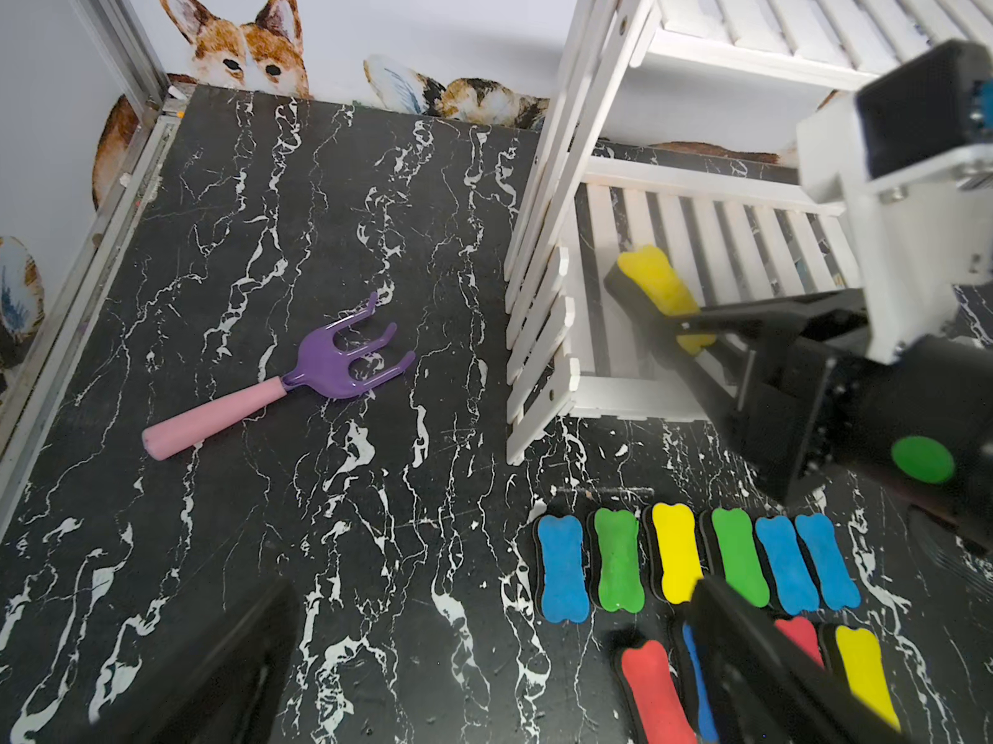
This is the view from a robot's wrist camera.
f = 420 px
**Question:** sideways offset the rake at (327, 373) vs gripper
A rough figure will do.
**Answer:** 0.15 metres left, roughly.

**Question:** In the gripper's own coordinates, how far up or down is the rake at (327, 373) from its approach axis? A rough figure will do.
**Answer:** It's 0.08 metres down in the gripper's frame.

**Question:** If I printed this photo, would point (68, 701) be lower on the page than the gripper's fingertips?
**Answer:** Yes.

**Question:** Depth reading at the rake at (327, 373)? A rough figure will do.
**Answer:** The depth is 0.36 metres.

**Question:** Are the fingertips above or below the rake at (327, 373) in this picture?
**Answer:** In the picture, the fingertips are below the rake at (327, 373).

